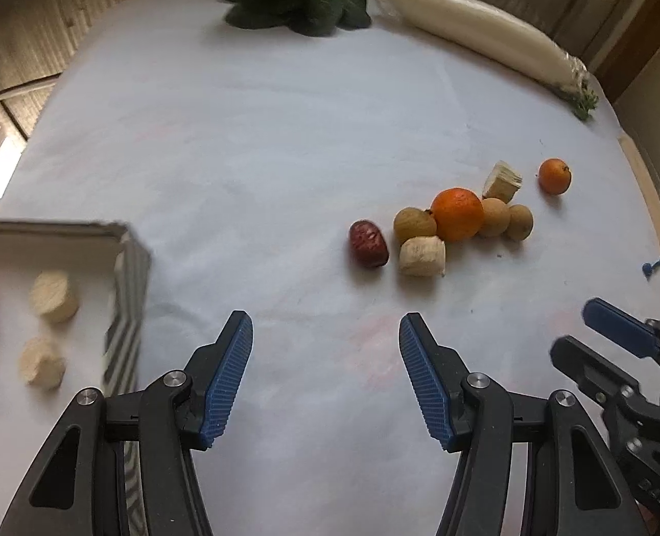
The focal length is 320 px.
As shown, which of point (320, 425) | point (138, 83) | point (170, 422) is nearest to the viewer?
point (170, 422)

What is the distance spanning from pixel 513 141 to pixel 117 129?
0.345 m

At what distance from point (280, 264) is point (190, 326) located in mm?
60

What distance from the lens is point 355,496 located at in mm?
135

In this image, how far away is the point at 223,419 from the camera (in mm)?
79

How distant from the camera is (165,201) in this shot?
0.567ft

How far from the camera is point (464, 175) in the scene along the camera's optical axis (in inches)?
8.52

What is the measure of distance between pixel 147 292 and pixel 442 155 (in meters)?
0.222

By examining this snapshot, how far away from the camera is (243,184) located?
0.185 metres

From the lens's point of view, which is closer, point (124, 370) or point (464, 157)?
point (124, 370)

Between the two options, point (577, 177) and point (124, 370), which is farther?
point (577, 177)

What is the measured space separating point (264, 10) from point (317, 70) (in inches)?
4.68

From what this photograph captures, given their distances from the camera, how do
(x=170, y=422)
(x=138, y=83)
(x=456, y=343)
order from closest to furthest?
(x=170, y=422) → (x=456, y=343) → (x=138, y=83)

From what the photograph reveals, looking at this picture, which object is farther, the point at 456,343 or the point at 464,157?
the point at 464,157

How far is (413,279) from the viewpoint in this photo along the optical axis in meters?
0.181

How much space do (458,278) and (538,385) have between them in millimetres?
98

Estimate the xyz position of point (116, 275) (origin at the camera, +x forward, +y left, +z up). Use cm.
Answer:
(11.9, 9.6, -0.5)

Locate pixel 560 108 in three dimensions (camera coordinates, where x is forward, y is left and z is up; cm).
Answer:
(29.4, -30.8, 20.3)

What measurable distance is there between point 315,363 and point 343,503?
8.2cm

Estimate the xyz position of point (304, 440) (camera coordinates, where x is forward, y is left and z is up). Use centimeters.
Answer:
(14.3, 1.3, -8.8)

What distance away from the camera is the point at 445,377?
82 millimetres

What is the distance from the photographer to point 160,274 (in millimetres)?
158

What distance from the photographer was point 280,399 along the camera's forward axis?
14.8 cm
